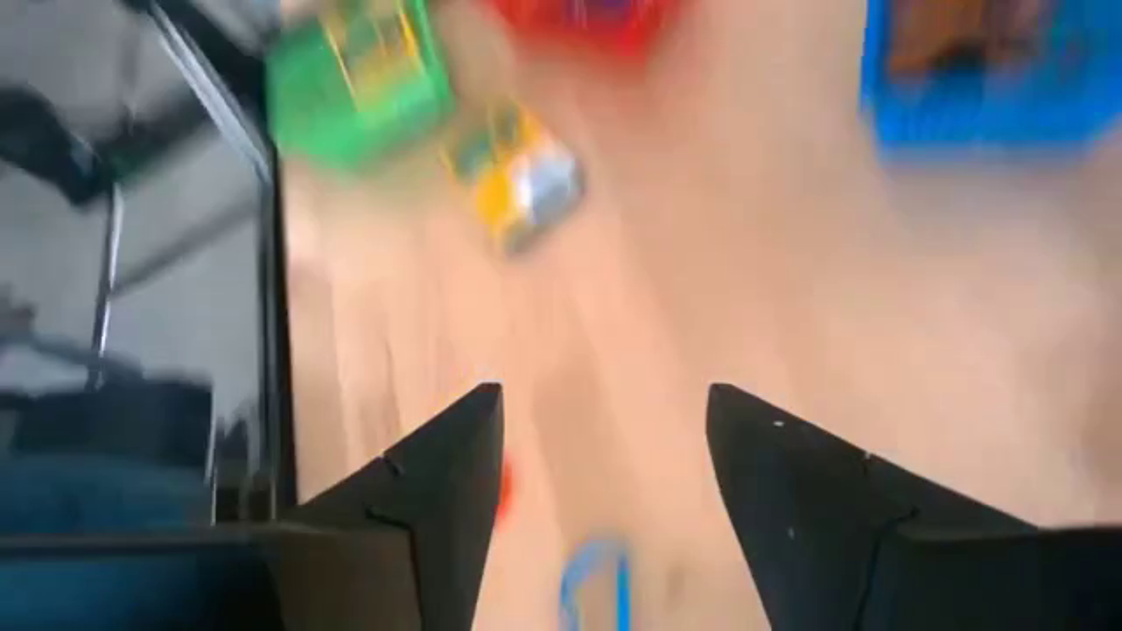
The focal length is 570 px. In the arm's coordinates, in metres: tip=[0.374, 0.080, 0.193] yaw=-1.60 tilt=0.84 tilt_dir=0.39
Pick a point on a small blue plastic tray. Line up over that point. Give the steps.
Small blue plastic tray: at (1054, 104)
Spot straight below the gripper: (751, 494)
Offset right in the picture ≈ 0.153 m
Offset up in the picture ≈ 0.156 m
Picture right, in the arm's axes = (cos(yaw), sin(yaw)) = (cos(-1.60), sin(-1.60)) = (-0.029, -1.000)
Picture up, in the arm's axes = (-sin(yaw), cos(yaw)) = (1.000, -0.029)
Move = offset right × picture right + offset up × picture up = 0.153 × (-0.029, -1.000) + 0.156 × (1.000, -0.029) = (0.152, -0.158) m
Target = tip + move = (0.374, 0.080) + (0.152, -0.158) = (0.526, -0.078) m
Distance to move = √(0.152² + (-0.158)²) = 0.219 m
Lined up before the move (within 0.02 m)? 0.219 ≥ 0.02, so no
